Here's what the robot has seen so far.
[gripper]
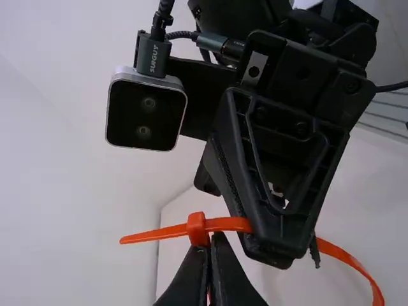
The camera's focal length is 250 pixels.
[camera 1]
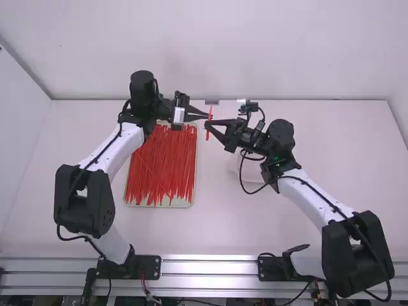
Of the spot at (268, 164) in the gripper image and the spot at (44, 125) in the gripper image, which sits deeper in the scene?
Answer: The spot at (44, 125) in the gripper image.
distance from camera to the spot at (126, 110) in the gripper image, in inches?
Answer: 5.5 inches.
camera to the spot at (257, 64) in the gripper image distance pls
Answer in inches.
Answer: 5.2 inches.
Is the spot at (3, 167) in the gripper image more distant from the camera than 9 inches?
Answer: Yep.
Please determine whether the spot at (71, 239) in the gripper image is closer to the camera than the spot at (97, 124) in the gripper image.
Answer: Yep.
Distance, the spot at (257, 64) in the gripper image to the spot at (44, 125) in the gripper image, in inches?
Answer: 30.8 inches.
